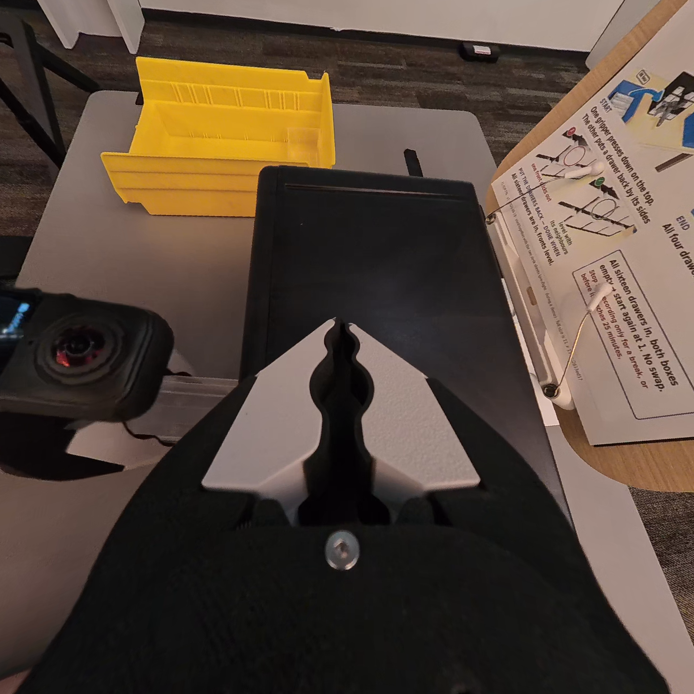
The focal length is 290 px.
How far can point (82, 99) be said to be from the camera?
1.59 metres

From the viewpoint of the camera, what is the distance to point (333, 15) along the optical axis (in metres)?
2.00

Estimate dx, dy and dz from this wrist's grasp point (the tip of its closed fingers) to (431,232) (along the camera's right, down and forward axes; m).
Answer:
(0.059, -0.065, 0.044)

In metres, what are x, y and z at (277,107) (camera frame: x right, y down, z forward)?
(-0.115, -0.398, 0.484)

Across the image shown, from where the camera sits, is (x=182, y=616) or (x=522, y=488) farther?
(x=522, y=488)

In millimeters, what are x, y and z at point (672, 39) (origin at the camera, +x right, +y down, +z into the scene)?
(235, -222, 210)

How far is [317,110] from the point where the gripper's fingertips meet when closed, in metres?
0.52

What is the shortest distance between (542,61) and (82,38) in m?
3.26

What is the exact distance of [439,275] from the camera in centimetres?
18.4

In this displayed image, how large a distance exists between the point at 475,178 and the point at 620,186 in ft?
1.23

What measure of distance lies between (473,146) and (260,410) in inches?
28.25

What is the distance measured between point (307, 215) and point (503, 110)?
2.60m

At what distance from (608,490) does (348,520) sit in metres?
0.40

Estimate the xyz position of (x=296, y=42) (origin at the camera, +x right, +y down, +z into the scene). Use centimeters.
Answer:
(-35.0, -213.0, 203.6)

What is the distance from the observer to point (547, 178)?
279 millimetres

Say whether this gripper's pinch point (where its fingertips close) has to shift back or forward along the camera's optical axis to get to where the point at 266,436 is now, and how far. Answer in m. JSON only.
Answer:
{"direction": "back", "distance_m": 0.078}

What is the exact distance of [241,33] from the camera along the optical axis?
2002 mm

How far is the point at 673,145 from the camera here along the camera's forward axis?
0.20 metres

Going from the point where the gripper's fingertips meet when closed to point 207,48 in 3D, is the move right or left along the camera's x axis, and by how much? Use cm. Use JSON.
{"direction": "left", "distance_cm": 90.7}

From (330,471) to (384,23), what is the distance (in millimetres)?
3059

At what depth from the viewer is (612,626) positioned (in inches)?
1.77

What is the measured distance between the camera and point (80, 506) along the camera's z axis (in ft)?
0.96

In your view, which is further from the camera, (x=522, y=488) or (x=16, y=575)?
(x=16, y=575)

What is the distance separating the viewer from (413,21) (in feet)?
6.79

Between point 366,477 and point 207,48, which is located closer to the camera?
point 366,477

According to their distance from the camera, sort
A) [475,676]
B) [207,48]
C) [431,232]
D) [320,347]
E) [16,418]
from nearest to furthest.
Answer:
[475,676], [320,347], [16,418], [431,232], [207,48]

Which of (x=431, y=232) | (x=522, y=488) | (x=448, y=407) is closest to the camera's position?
(x=522, y=488)
